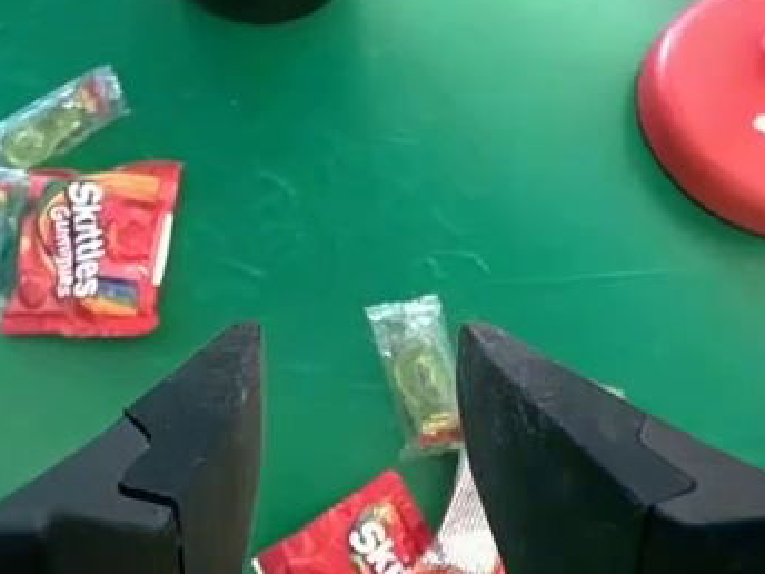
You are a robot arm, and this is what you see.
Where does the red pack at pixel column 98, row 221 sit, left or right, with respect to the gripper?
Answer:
Left.
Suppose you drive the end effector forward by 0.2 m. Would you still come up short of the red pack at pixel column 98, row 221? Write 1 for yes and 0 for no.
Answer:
1
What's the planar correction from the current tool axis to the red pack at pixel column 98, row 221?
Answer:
Left by 0.114 m; down by 0.060 m.
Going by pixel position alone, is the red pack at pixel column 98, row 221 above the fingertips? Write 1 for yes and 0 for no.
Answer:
1.
